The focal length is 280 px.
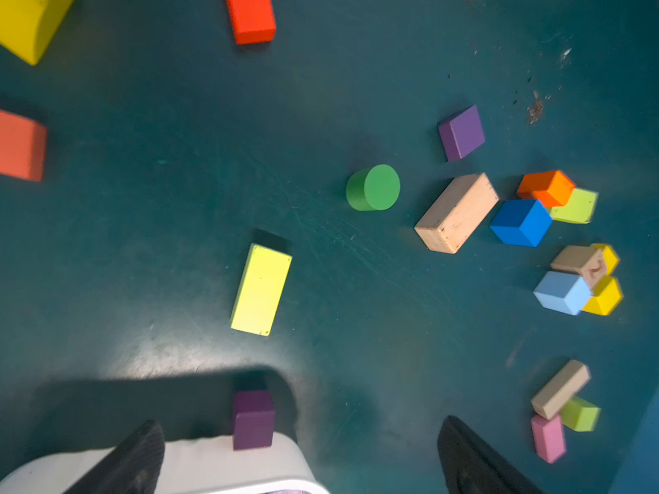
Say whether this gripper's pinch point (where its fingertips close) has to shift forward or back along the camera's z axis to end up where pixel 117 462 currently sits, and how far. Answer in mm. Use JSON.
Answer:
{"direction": "back", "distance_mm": 27}

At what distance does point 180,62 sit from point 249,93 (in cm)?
4.5

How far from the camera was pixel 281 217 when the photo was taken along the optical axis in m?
0.21

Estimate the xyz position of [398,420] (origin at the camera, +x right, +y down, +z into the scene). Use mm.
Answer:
(68, 165, 278)

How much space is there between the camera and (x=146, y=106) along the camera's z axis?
0.17 meters

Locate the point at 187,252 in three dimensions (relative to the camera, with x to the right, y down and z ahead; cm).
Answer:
(-10.2, 0.4, 18.7)

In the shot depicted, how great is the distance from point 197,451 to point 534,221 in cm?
32.7

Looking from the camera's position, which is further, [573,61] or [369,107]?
[573,61]

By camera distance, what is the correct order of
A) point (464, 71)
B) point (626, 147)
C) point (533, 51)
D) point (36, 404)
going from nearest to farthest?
point (36, 404) < point (464, 71) < point (533, 51) < point (626, 147)

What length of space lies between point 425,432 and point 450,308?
12.8cm

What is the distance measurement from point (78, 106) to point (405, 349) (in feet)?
0.99

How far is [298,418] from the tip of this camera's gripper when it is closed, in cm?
17.0

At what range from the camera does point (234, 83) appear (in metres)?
0.19

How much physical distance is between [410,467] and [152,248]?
0.32 metres

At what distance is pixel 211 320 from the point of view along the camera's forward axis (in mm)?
198

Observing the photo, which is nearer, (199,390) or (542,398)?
(199,390)

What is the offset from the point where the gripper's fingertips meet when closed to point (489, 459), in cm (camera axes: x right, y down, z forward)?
(5.2, -0.4, -1.6)

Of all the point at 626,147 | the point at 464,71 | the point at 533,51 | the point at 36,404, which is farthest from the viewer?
the point at 626,147

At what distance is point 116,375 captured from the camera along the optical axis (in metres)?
0.18

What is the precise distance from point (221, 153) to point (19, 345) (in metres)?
0.17

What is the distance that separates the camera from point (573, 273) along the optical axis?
30.9 cm

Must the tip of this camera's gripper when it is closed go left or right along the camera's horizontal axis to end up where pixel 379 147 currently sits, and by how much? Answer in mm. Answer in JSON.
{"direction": "right", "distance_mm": 49}

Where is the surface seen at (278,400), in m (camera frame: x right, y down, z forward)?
(-0.044, 0.124, 0.227)

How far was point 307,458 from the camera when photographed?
244 mm

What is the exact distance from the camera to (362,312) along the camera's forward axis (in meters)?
0.25

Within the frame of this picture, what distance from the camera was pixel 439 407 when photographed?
29.6 cm

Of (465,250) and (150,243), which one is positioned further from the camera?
(465,250)
